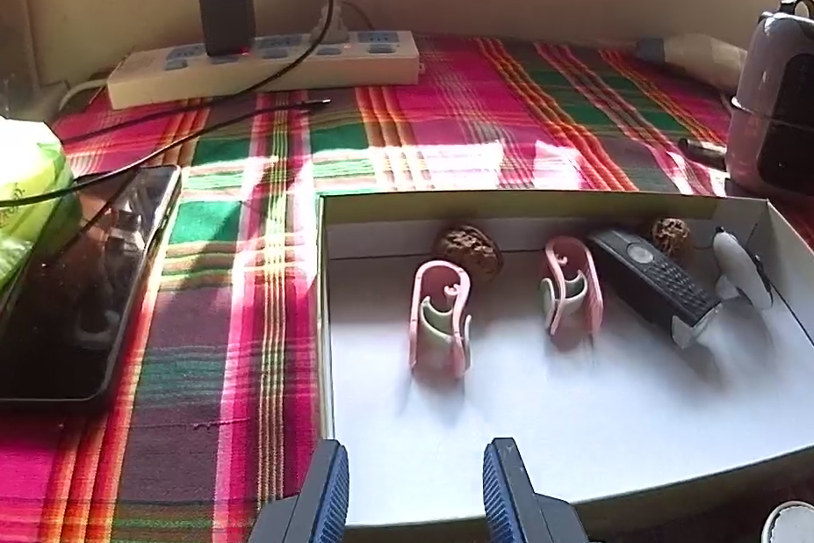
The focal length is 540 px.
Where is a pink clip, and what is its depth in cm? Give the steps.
Position in the image: (441, 285)
Opposite edges: (409, 318), (470, 318)
Size in pixels = 470 - 409 = 61 px
Actual size ≈ 2.3 cm
Depth = focal length · actual size / size in pixels = 540 · 2.3 / 61 = 20.4 cm
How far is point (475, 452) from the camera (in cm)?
18.0
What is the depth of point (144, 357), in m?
0.203
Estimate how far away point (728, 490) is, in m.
0.146
